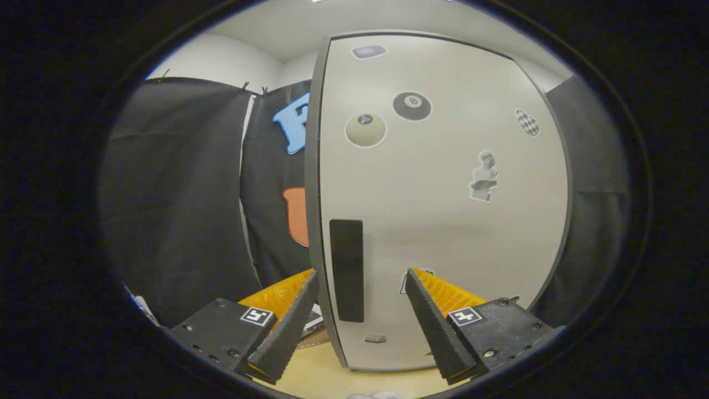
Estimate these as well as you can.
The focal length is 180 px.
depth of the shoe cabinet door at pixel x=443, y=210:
17 cm.
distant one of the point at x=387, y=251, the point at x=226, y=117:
The point at x=226, y=117.
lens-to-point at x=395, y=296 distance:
20 cm.
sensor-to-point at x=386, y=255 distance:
19 cm.
